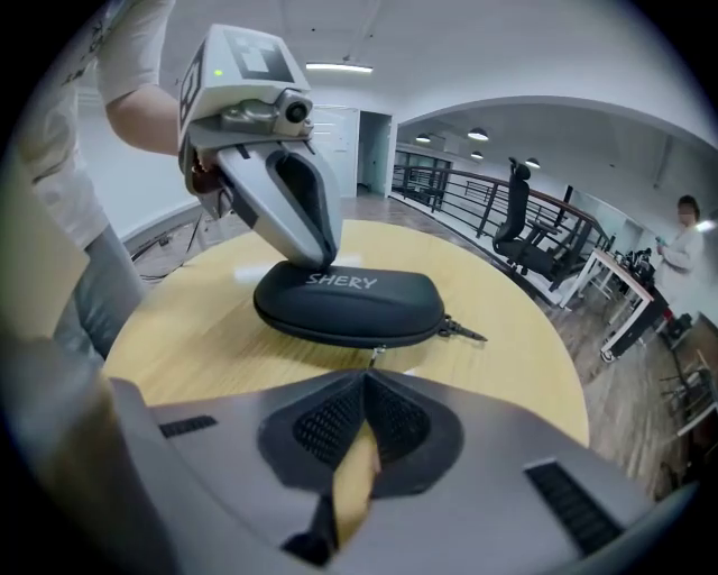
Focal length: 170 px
> The spot at pixel (209, 320): how much farther than the white SHERY lettering at (342, 282)?
1.2 inches
> Camera-to-spot at pixel (312, 316) range?
4.2 inches
> What's the distance to the spot at pixel (416, 228) from the camera position?
101.6 inches
> Between the spot at pixel (273, 370) and the spot at pixel (230, 302), which is at greater depth?
the spot at pixel (230, 302)
> At what distance from the camera does the spot at pixel (406, 224) appear?
107.8 inches
> Give the depth of the spot at pixel (222, 332) relative to the camera.
5.5 inches
> Give an estimate of the distance between the spot at pixel (312, 316) and the white SHERY lettering at (342, 282).
1.2 inches
